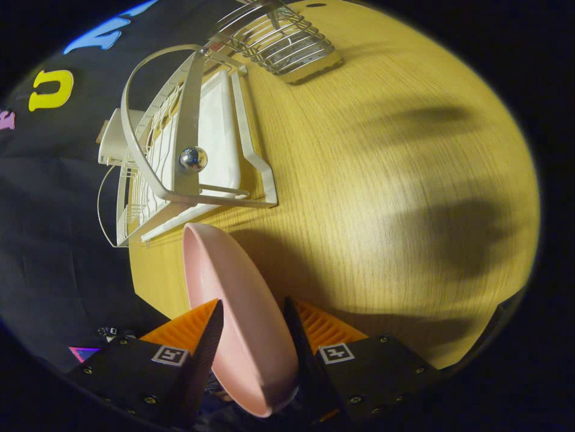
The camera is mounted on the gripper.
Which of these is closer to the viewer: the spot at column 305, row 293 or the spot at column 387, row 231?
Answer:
The spot at column 387, row 231.
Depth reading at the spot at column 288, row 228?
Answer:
13.9 centimeters.
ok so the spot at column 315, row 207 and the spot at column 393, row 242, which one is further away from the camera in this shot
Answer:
The spot at column 315, row 207.
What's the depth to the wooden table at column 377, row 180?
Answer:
10.5 centimeters.
